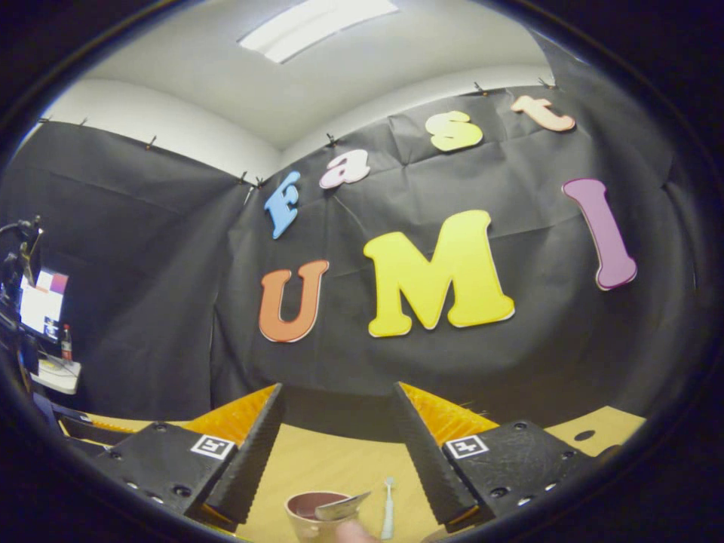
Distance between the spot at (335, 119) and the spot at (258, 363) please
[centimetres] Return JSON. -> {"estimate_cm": 255.8}
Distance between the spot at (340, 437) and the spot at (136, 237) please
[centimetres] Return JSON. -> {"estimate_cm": 126.4}
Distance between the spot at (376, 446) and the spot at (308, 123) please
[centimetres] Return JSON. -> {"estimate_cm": 297.2}
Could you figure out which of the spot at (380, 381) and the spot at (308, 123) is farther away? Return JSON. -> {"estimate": "spot at (308, 123)"}
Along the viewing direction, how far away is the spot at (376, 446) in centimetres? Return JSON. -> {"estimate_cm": 46.3}
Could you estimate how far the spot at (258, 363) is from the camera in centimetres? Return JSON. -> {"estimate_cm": 73.8}
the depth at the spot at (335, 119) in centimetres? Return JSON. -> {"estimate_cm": 206.0}
